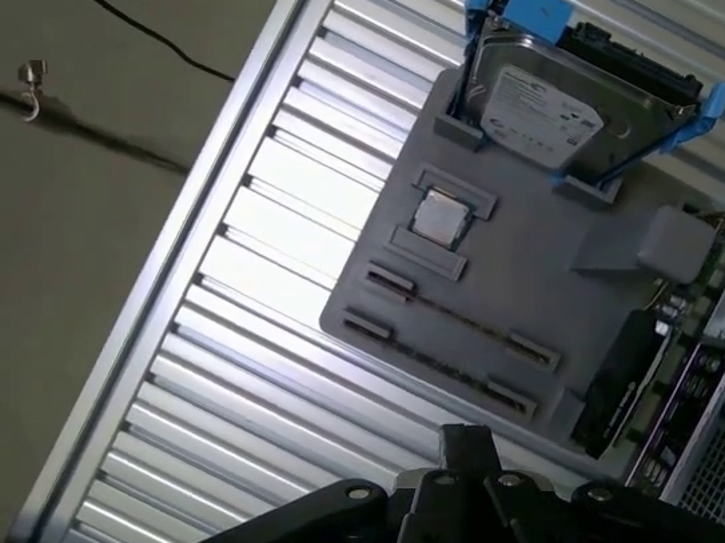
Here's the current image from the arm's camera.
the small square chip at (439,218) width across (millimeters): 36
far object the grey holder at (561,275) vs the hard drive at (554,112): grey holder
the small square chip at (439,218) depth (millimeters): 362
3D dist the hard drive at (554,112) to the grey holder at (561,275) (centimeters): 13.1
